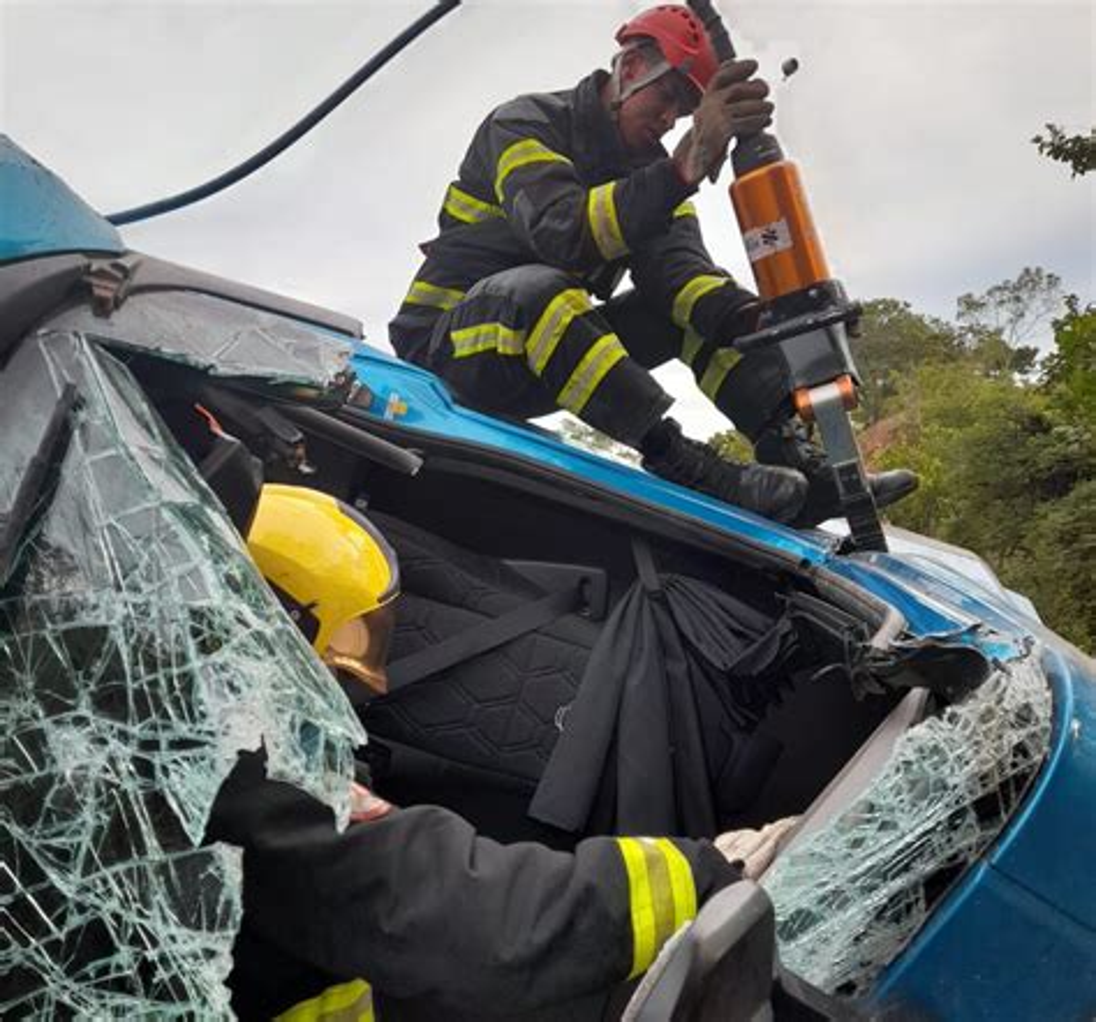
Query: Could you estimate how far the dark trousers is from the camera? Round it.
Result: Around 3.1 m.
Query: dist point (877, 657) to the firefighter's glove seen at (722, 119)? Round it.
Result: Around 1.2 m.
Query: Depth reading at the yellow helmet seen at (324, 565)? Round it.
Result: Around 2.5 m.
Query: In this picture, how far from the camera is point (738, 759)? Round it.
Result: Around 2.7 m.
